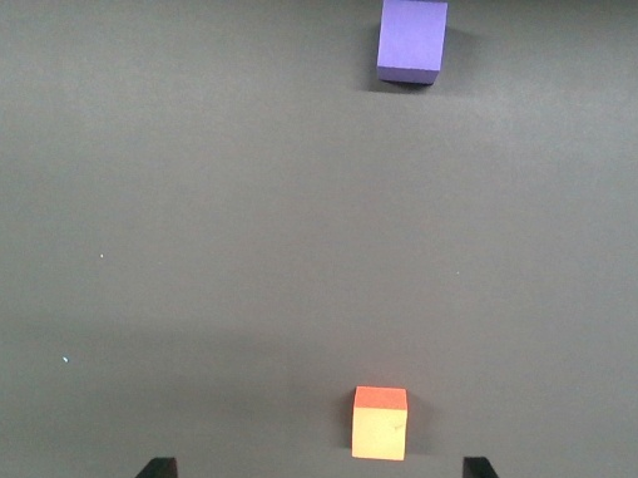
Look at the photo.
Give your best guess for how wide the orange block at (380, 407) is. No need to be exact. Use a full sentence. Side to side, the width of the orange block at (380, 407) is about 6 centimetres.
Which is farther out, the purple block at (413, 24) or the orange block at (380, 407)? Use a full sentence. Comparing the purple block at (413, 24) with the orange block at (380, 407), the object at greater depth is the orange block.
